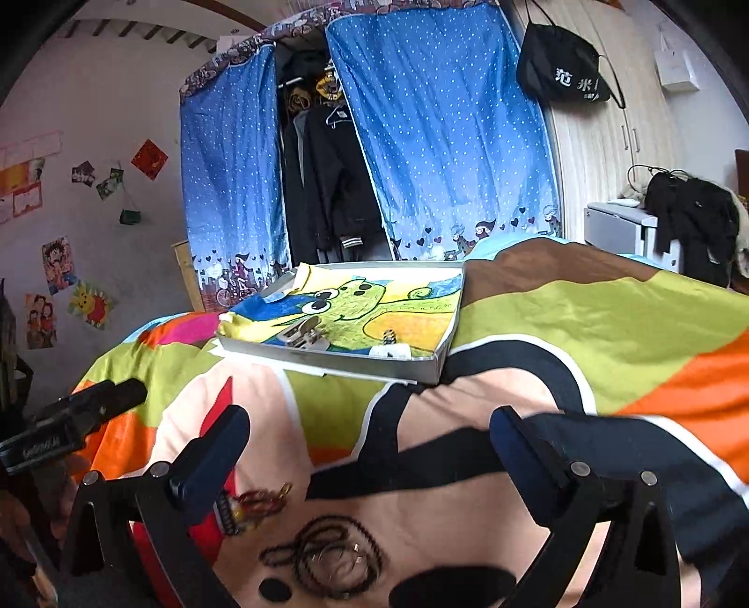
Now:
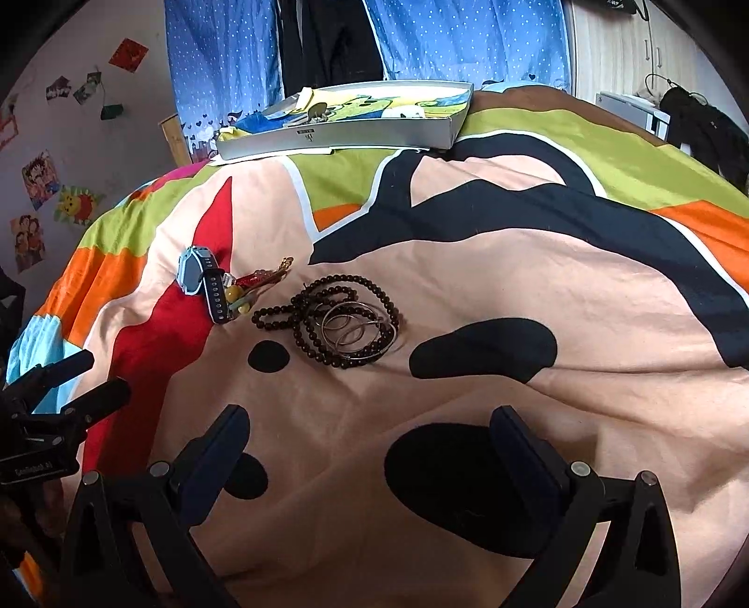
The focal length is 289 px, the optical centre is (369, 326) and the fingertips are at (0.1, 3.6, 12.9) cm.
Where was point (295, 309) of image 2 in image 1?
[295, 548]
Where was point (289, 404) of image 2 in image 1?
out of view
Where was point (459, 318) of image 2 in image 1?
[434, 561]
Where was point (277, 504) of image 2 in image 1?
out of view
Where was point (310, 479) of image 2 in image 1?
out of view
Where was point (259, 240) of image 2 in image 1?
[260, 457]
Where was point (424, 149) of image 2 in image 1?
[412, 383]
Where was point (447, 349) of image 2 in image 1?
[420, 588]
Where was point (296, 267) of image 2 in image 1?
[295, 498]
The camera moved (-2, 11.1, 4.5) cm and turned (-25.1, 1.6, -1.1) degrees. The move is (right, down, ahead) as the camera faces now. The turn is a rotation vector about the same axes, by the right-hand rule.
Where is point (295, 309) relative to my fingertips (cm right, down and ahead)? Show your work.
Same point in image 1: (295, 548)
Lens distortion: too large to triangulate
Depth by eye ≈ 21.7 cm
Right of the camera = (x - centre x) * depth / focal length = (295 - 369) * 21.7 / 289 = -5.6 cm
Down from the camera = (y - centre y) * depth / focal length = (309 - 326) * 21.7 / 289 = -1.3 cm
Offset = (right, down, depth) - fingertips = (-5.6, -1.3, 21.7) - (0.1, 3.6, 12.9) = (-5.7, -4.9, 8.8) cm
Between the fingers? no
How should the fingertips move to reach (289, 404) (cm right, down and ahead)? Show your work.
Same point in image 1: out of view, so can't triangulate
Depth by eye ≈ 16.1 cm
Right of the camera ≈ -4.7 cm
Down from the camera ≈ 4.6 cm
Offset = (right, down, depth) - fingertips = (-4.7, 4.6, 16.1) - (0.1, 3.6, 12.9) = (-4.8, 1.0, 3.2) cm
Between the fingers? no
